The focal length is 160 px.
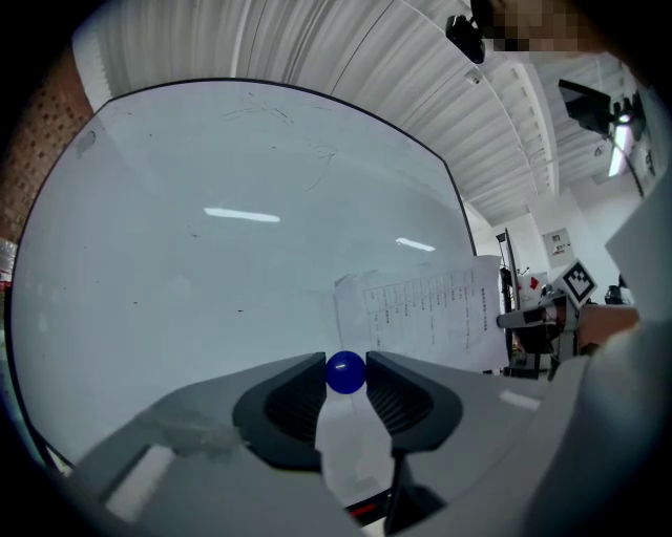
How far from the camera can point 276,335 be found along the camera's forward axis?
0.15 m

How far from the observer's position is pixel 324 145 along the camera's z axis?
0.762 feet

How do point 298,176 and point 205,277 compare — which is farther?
point 298,176

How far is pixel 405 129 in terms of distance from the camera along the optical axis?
1.09 metres

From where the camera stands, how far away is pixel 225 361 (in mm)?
122

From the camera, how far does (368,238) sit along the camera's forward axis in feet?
0.72

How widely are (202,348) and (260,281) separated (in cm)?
9.1

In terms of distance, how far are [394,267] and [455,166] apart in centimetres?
205.9

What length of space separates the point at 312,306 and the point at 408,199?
27.3 centimetres

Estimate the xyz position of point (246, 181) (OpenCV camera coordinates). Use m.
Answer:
(-0.114, -0.109, 0.167)

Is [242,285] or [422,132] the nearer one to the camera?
[242,285]

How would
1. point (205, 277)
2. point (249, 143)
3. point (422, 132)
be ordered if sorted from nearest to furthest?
point (205, 277)
point (249, 143)
point (422, 132)

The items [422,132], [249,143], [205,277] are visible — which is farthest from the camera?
[422,132]

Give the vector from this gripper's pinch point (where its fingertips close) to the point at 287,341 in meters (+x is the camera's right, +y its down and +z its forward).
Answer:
(-0.060, 0.021, 0.041)

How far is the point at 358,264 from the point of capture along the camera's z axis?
0.20m

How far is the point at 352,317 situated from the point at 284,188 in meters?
0.18

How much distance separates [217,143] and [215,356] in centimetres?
27.6

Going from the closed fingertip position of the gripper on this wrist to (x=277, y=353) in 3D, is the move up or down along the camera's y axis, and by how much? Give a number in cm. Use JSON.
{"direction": "down", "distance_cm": 3.3}

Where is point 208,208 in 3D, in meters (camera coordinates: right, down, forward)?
(-0.146, -0.069, 0.144)

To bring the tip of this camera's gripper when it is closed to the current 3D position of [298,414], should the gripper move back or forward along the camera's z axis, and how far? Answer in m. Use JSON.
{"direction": "back", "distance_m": 0.049}

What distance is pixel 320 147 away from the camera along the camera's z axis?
22.7cm

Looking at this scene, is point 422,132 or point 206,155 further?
point 422,132

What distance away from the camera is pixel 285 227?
175mm

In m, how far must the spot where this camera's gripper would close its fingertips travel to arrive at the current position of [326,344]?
0.07

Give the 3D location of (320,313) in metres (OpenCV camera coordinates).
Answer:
(-0.018, 0.049, 0.171)

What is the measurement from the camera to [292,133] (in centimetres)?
21.2

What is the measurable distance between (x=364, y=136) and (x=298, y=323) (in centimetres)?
38.5
